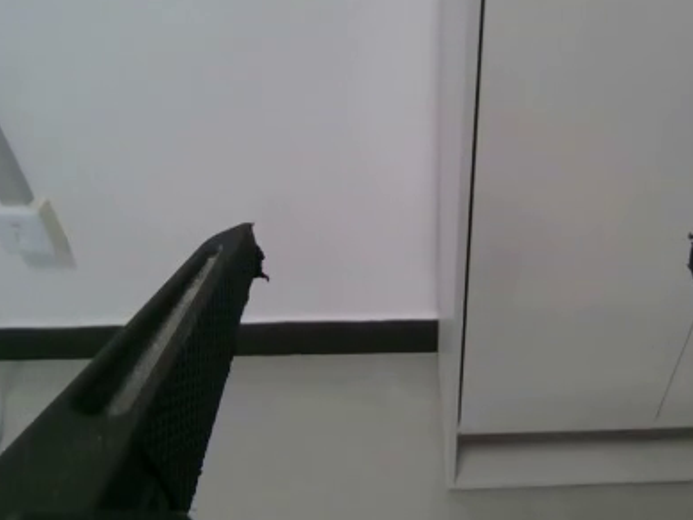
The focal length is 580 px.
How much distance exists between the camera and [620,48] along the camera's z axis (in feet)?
1.10

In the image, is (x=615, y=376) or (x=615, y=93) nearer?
(x=615, y=93)

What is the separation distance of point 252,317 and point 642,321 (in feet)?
1.62

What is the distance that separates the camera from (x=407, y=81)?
1.928ft

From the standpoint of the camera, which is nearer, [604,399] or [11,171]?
[604,399]

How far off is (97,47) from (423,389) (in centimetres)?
53.2

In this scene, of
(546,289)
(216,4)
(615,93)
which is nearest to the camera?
(615,93)

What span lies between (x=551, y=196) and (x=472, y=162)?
6.3cm

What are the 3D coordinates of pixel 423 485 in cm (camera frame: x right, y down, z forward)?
(8.8, 26.3, 66.9)

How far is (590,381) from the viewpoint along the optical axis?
52.2 centimetres

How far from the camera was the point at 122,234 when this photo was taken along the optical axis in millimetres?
723

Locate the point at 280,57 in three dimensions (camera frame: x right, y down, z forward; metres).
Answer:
(-0.064, -0.200, 0.588)

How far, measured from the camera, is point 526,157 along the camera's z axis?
381 mm

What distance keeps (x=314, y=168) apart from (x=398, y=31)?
0.571ft

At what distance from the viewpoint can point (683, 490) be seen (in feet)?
2.08

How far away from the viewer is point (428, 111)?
602 millimetres

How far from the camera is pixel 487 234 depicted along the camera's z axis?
421 millimetres

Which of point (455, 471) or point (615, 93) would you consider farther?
point (455, 471)

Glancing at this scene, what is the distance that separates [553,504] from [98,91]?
2.171 feet

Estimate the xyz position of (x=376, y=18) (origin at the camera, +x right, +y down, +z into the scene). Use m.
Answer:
(0.029, -0.231, 0.556)

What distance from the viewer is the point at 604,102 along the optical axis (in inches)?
14.01

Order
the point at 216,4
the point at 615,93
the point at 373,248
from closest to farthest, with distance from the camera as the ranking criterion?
the point at 615,93 → the point at 216,4 → the point at 373,248

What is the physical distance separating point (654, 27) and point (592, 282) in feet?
0.65
